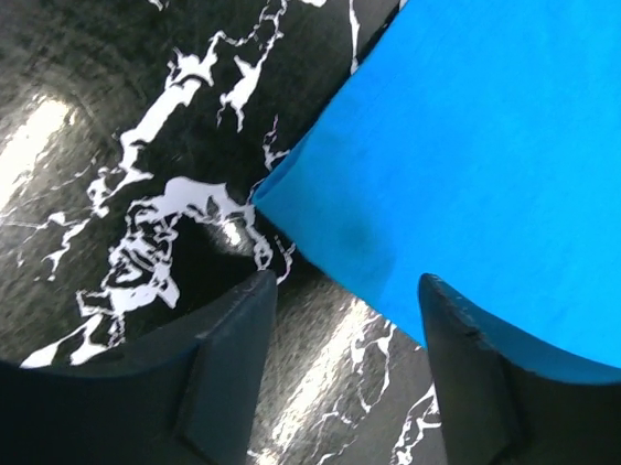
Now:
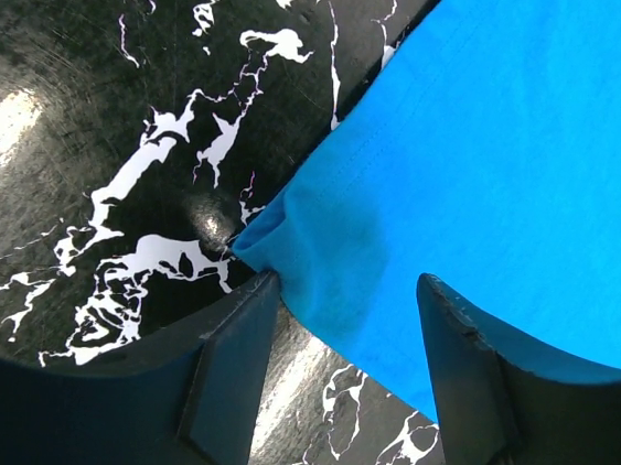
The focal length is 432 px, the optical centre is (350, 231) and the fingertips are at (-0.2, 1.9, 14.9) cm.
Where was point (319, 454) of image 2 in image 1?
[350, 405]
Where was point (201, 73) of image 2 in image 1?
[222, 16]
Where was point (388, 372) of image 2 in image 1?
[416, 325]
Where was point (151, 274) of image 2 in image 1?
[180, 217]
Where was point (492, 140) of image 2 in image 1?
[514, 85]
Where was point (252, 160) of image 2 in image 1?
[274, 104]
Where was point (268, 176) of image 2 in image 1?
[290, 121]
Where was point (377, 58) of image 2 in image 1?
[395, 2]
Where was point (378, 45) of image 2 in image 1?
out of view
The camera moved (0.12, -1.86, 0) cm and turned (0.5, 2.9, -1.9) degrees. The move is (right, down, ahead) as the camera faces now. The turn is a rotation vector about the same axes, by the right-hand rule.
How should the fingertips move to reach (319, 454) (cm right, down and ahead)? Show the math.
In image 1: (350, 405)
Lens distortion: small
With the camera's turn undone = (350, 405) rotated by (-0.5, -2.9, 1.9) degrees = (322, 409)
Parallax in y = 409 - 454 = -45 px
Pixels from centre = 409 - 231 = 178 px
Depth = (focal length * move down - pixels from centre * move ahead) / parallax = (432 * (-1.86) - 178 * 0) / (-45) = (-803.52 - 0) / (-45) = -803.52 / (-45) = 17.9 cm
Right of the camera ~ -1.3 cm
Down from the camera ~ 9.4 cm
Offset = (right, down, depth) - fingertips = (-1.3, 9.4, 17.9) - (-0.2, 1.9, 14.9) = (-1.1, 7.5, 3.0) cm
Between the fingers? no
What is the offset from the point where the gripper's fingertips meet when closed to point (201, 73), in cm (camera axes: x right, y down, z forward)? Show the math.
In image 1: (222, 16)
Lens distortion: small
With the camera's turn undone = (222, 16) rotated by (-0.5, -2.9, 1.9) degrees = (206, 13)
Parallax in y = 13 - 73 = -60 px
Pixels from centre = 13 - 231 = -218 px
Depth = (focal length * move down - pixels from centre * move ahead) / parallax = (432 * (-1.86) - (-218) * 0) / (-60) = (-803.52 - 0) / (-60) = -803.52 / (-60) = 13.4 cm
Right of the camera = (x - centre x) * depth / focal length = (201 - 350) * 13.4 / 432 = -4.6 cm
Down from the camera = (y - centre y) * depth / focal length = (73 - 231) * 13.4 / 432 = -4.9 cm
Offset = (right, down, depth) - fingertips = (-4.6, -4.9, 13.4) - (-0.2, 1.9, 14.9) = (-4.4, -6.8, -1.5) cm
Between the fingers? no
